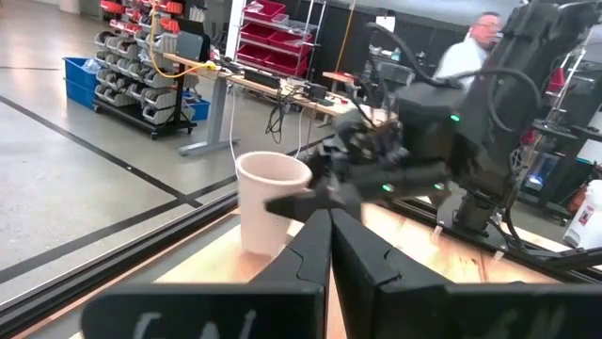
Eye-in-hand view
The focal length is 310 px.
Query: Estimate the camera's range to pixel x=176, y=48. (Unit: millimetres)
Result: 2450 millimetres
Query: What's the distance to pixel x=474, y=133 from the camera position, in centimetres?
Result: 35.6 centimetres
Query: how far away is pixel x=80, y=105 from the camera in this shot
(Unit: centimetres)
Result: 312.5 centimetres
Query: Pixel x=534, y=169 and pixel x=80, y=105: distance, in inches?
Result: 193.0 inches
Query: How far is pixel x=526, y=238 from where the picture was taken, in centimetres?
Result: 63.5 centimetres
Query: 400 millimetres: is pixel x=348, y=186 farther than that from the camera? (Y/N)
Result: N
